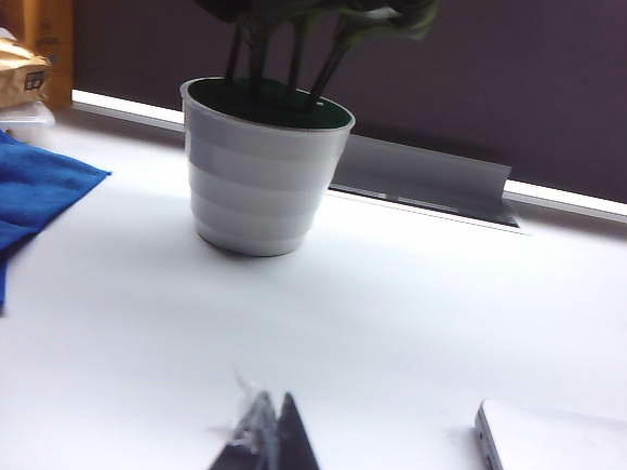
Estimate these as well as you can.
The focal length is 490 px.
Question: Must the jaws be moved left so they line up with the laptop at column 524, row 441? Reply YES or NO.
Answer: NO

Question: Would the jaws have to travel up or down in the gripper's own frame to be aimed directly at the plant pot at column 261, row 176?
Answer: down

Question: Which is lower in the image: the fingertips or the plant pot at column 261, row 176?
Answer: the fingertips

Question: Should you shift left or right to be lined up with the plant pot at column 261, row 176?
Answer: left

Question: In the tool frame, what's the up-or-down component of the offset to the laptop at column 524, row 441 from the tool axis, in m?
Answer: down by 0.181 meters

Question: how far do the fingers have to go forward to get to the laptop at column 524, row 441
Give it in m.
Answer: approximately 0.129 meters

